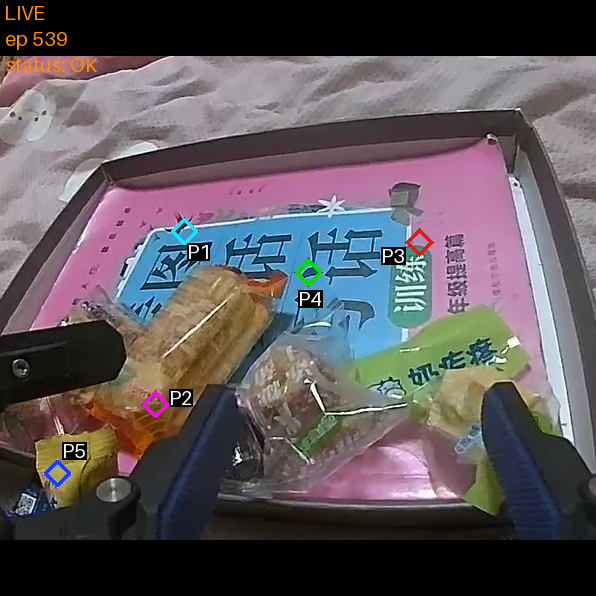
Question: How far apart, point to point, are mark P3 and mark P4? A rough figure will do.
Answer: approx 6 centimeters

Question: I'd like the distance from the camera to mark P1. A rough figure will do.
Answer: 30 centimeters, roughly.

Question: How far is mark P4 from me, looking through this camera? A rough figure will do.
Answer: About 24 centimeters from the camera.

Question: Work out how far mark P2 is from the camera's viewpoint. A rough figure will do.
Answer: It's 18 centimeters away.

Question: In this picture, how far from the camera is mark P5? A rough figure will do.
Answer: Close to 15 centimeters.

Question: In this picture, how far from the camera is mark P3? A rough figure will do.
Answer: I'd say 24 centimeters.

